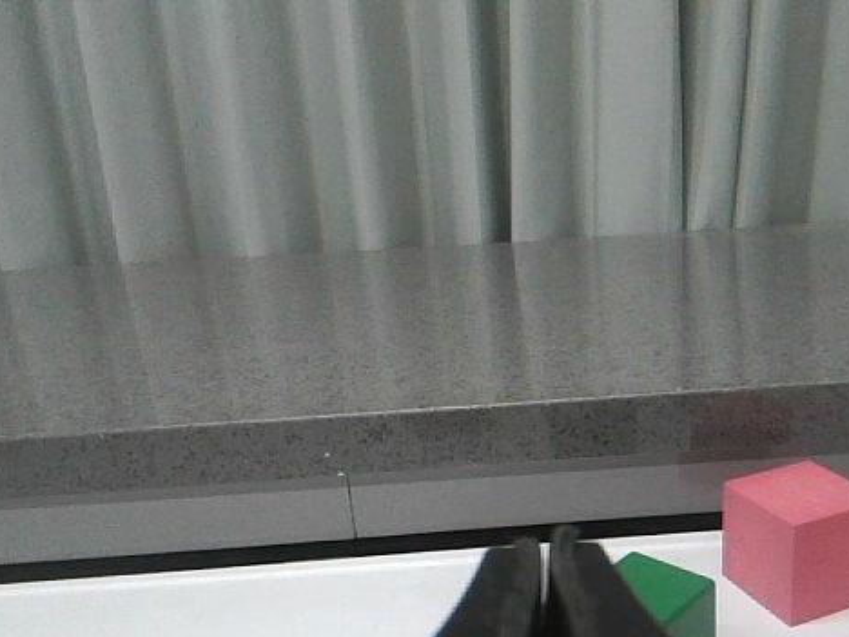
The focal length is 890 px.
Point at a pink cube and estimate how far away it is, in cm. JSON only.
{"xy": [800, 525], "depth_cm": 44.8}
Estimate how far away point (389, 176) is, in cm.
113.2
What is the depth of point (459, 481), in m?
0.559
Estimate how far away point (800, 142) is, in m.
1.167
